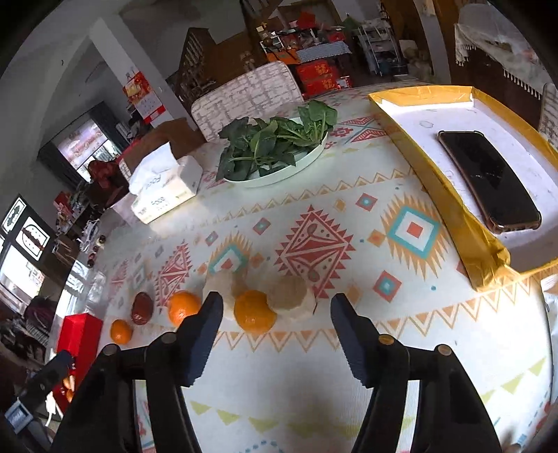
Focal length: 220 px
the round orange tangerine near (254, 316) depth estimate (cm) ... 13.6
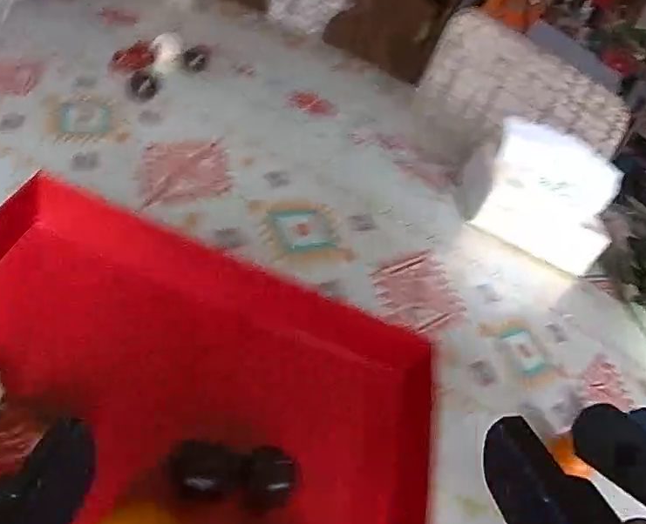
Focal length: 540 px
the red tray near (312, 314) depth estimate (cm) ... 27.4
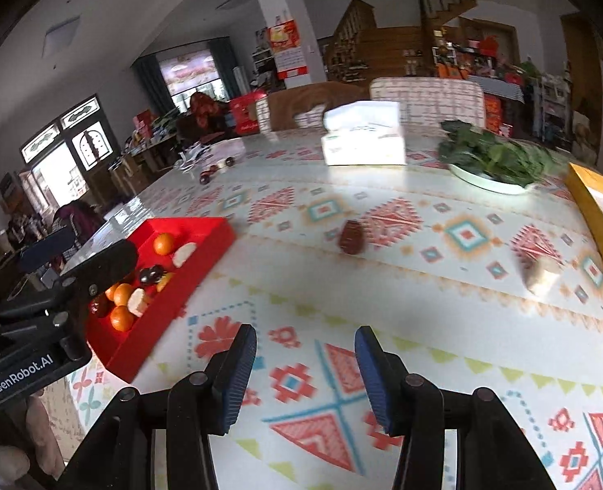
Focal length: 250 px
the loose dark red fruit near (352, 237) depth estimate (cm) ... 23.4
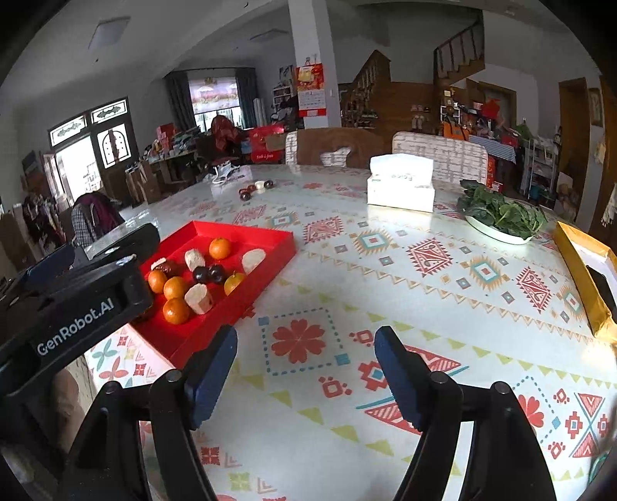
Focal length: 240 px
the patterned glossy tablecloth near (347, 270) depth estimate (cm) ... 30.1
